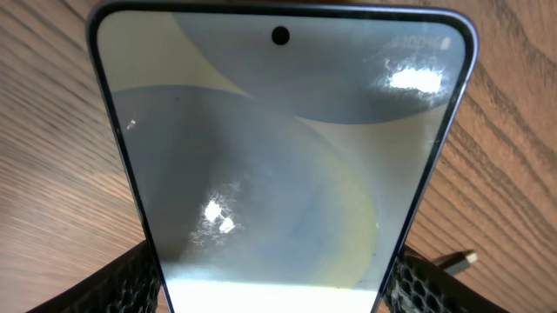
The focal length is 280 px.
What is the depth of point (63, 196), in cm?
13.9
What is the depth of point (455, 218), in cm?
16.8
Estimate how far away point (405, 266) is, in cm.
8.1
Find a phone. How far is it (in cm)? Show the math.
Position in the image: (283, 103)
Edges: (122, 156), (435, 162)
Size in pixels = sqrt((435 - 122)**2 + (162 - 156)**2) = 313 px
Physical size ~ 7.5 cm
Depth = focal length * physical size / size in pixels = 280 * 7.5 / 313 = 6.7 cm
